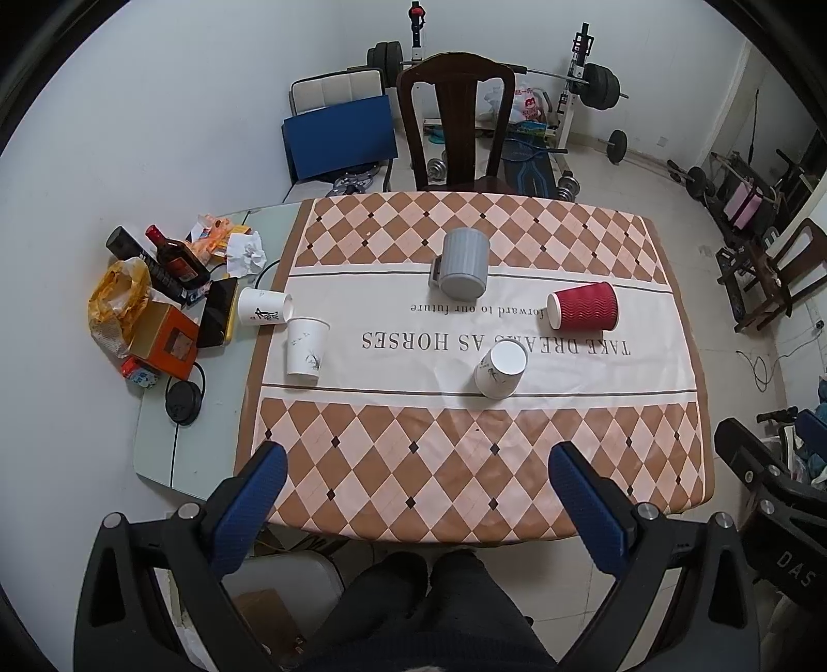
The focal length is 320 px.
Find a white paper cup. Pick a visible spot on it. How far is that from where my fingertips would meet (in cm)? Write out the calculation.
Where the fingertips would meet: pixel (415, 432), depth ≈ 13.1 cm
White paper cup: pixel (305, 332), depth ≈ 46.6 cm
Forward = object depth - fingertip depth = 46.6 - 13.1 = 33.5 cm
Right of the fingertips ≈ -16.9 cm
Down from the fingertips ≈ -6.2 cm
Straight-line distance = √(forward² + right² + down²) = √(33.5² + (-16.9)² + (-6.2)²) = 38.0 cm
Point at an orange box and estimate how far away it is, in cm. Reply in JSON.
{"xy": [165, 337], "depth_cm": 44.3}
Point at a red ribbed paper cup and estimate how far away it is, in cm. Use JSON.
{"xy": [590, 306], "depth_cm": 45.1}
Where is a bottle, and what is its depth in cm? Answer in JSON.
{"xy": [176, 257], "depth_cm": 50.6}
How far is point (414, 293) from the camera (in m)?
0.556
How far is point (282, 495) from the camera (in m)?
0.428
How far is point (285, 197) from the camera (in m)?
1.141
